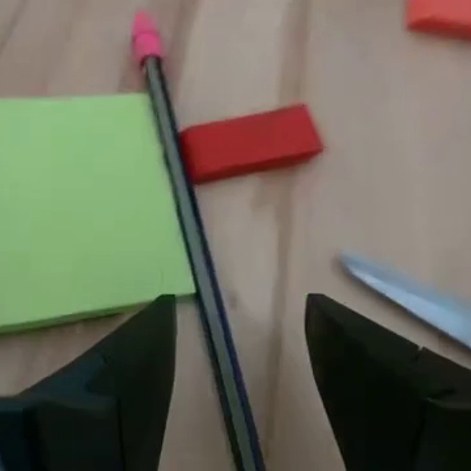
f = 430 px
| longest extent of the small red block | 47 mm. |
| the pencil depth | 127 mm. |
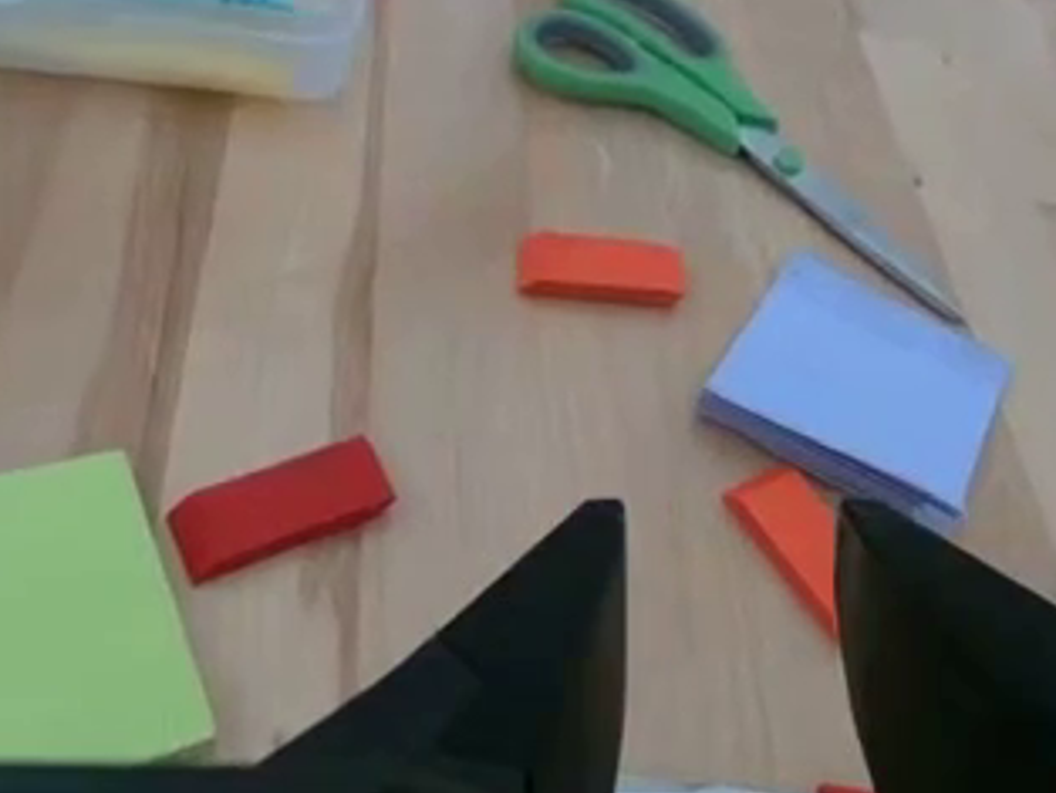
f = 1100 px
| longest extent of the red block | 50 mm. |
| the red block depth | 255 mm. |
